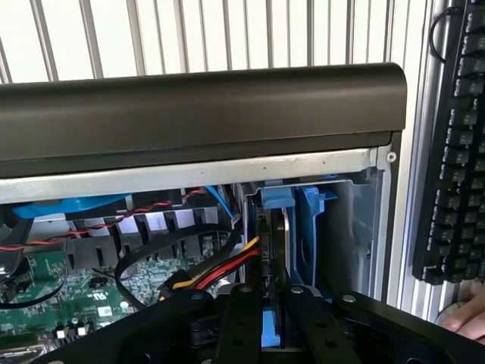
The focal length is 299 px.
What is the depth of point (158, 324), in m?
0.09
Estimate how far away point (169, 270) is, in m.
0.32
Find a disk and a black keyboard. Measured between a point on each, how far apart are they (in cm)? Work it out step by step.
Disk: at (274, 199), depth ≈ 15.2 cm
Black keyboard: at (454, 152), depth ≈ 30.1 cm
Offset in the image plane ≈ 20.5 cm
Depth offset = 30.1 − 15.2 = 14.9 cm
Total distance = √(offset in the image plane² + depth offset²) = √(20.5² + 14.9²) = 25.3 cm
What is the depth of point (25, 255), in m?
0.29
